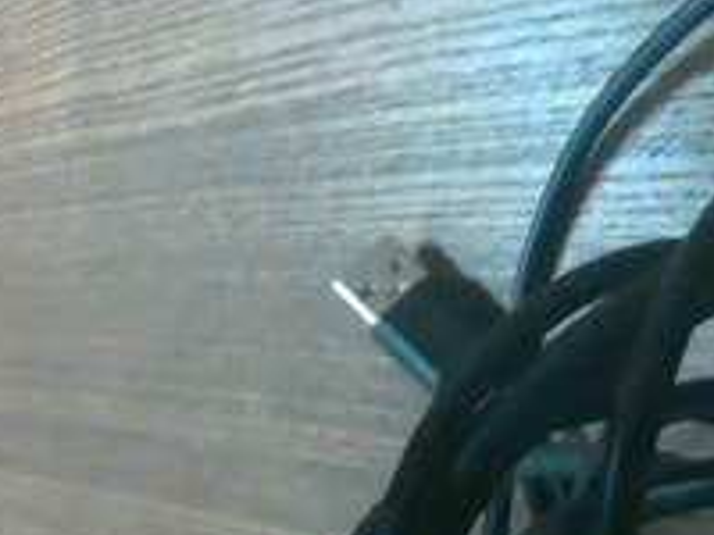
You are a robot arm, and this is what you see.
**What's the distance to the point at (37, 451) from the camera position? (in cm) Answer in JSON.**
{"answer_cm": 30.1}

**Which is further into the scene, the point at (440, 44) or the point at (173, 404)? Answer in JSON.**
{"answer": "point at (173, 404)"}

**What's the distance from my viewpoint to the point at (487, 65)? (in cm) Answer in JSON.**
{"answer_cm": 18.1}

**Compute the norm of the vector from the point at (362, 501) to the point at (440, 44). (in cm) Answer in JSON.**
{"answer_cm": 7.9}

